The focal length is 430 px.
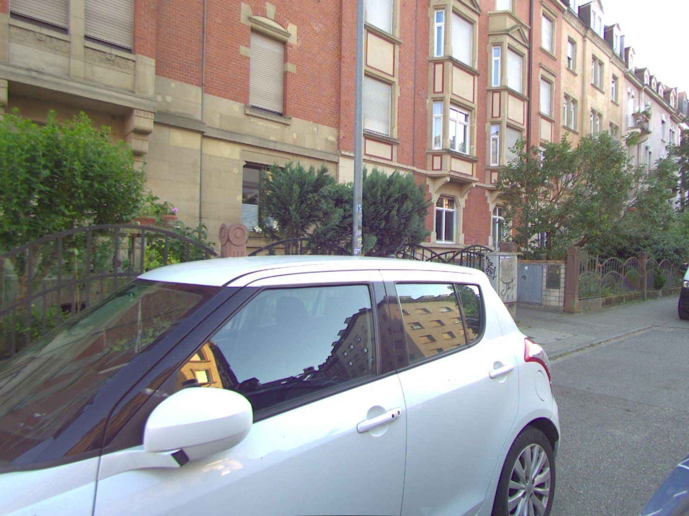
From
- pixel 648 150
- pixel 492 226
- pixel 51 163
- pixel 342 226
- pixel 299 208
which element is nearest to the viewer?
pixel 51 163

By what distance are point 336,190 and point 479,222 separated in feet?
47.0

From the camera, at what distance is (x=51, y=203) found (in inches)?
159

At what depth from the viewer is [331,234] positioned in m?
6.31

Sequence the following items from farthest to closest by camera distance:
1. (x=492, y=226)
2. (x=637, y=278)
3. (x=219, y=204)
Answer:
(x=492, y=226) → (x=637, y=278) → (x=219, y=204)

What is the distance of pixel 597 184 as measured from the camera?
12.7 m

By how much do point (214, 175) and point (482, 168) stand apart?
41.7ft

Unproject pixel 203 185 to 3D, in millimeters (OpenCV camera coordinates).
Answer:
(-3607, -1809, 10973)

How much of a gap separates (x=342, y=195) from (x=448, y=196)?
12.4m

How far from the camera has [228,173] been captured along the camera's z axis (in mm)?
11416

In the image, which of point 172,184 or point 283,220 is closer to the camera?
point 283,220

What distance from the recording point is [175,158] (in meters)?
10.2

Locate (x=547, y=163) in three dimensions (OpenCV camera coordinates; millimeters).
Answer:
(5998, -2689, 12499)

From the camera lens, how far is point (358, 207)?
20.1 ft

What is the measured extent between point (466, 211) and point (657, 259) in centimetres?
884

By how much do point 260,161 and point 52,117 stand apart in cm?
825

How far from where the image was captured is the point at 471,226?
740 inches

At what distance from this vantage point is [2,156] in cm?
359

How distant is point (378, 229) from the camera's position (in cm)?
695

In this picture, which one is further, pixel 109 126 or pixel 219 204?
pixel 219 204

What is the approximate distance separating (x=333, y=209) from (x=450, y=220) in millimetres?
13677

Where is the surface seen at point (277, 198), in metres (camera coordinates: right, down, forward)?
(-0.96, -0.84, 6.22)
